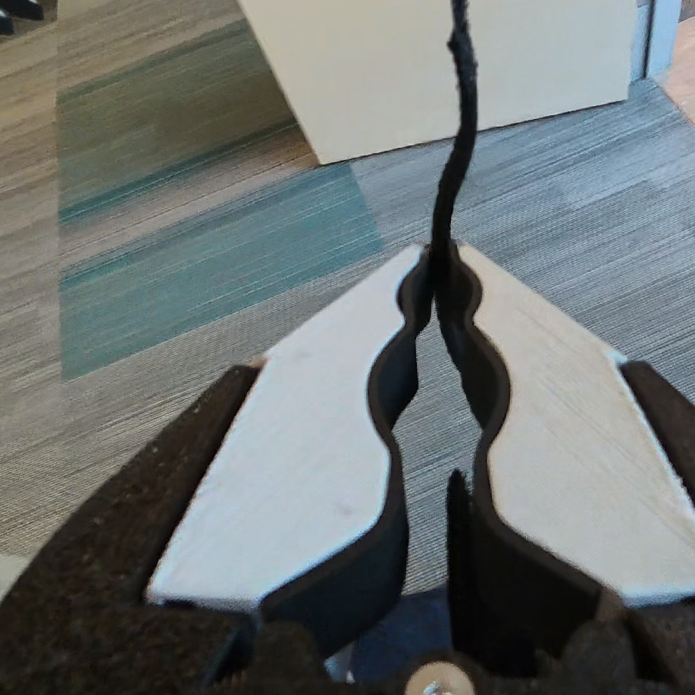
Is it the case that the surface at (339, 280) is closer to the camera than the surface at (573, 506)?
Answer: no
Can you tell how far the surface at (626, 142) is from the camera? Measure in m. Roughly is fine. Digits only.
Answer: 1.5
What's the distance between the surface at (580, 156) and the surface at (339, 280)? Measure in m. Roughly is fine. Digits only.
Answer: 0.7
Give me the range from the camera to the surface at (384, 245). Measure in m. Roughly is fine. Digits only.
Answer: 1.6
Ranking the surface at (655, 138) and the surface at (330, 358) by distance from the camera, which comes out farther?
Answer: surface at (655, 138)
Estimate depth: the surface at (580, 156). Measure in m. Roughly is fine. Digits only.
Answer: 1.5
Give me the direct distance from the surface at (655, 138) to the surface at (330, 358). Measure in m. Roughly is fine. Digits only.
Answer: 1.7
